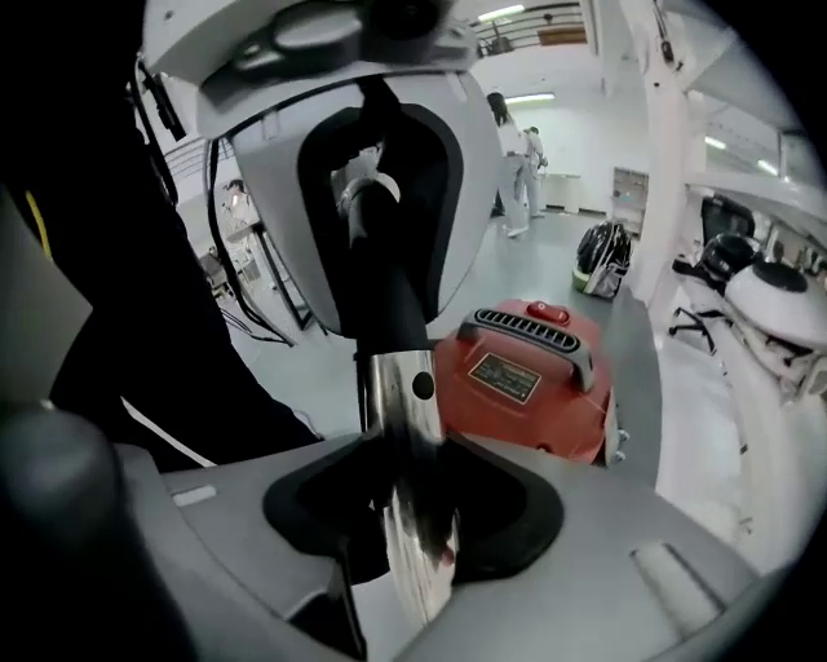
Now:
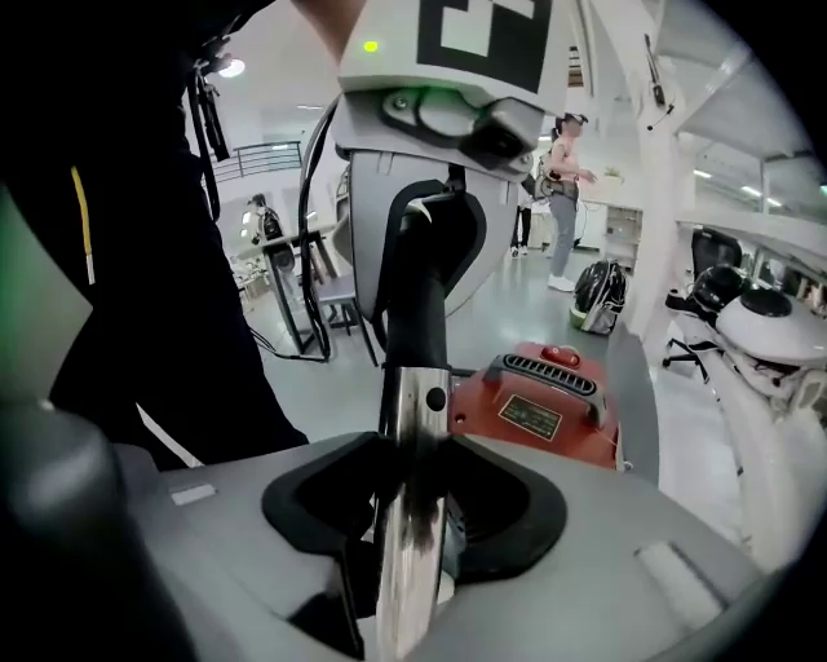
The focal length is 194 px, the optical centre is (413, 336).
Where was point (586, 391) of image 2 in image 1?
[567, 347]
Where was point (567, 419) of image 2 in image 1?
[547, 380]
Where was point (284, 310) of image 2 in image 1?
[280, 288]
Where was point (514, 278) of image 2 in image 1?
[516, 242]
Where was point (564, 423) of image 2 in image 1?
[542, 384]
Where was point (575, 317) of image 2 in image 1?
[578, 279]
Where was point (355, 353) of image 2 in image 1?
hidden
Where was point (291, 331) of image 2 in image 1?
[289, 308]
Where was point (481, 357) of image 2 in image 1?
hidden
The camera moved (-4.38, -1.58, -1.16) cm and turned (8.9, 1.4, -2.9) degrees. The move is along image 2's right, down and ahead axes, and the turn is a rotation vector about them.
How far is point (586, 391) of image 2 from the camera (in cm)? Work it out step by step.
In image 1: (567, 347)
Lens distortion: too large to triangulate
Depth by eye ≈ 14.5 cm
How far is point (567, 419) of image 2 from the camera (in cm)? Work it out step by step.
In image 1: (547, 380)
Lens distortion: too large to triangulate
Depth by eye ≈ 16.2 cm
